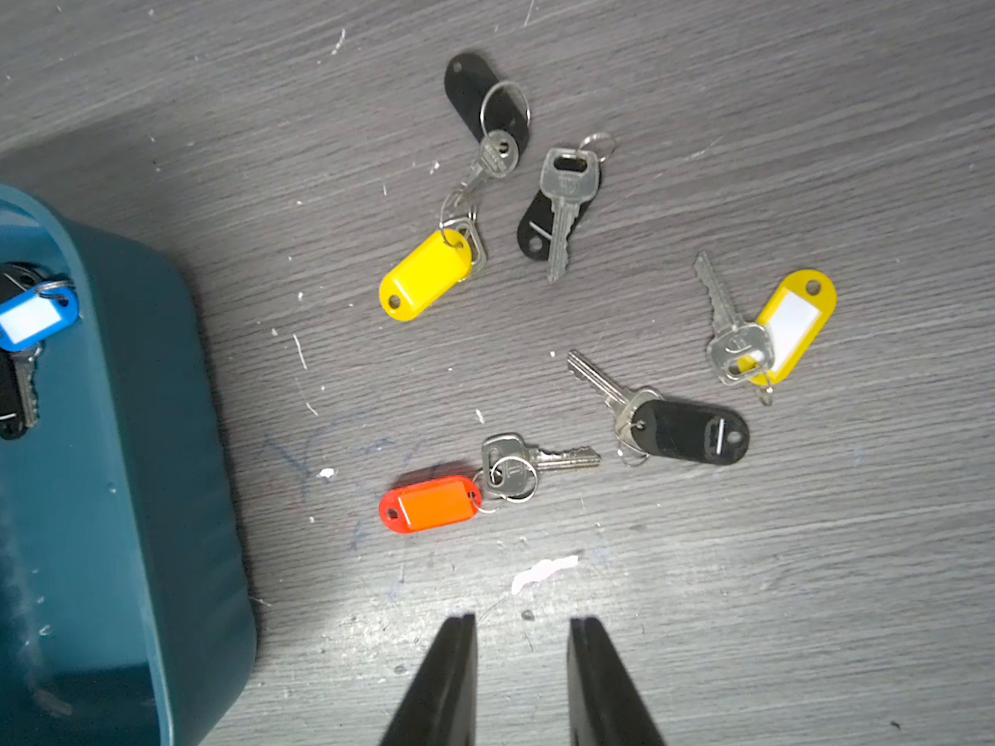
### Along the camera's left-right direction, which way would the blue tag at pixel x=42, y=311 have to move to get closer to the yellow tag at pixel x=437, y=262: right or left?
(A) left (B) right
(B)

### Which half of the photo should I crop off to keep the part of the teal storage box at pixel x=56, y=619, right or left?
(A) right (B) left
(A)

### Which way should the wrist camera pan, left or right, to push the teal storage box at pixel x=56, y=619 out of the image soonest?
(A) left (B) right
(B)

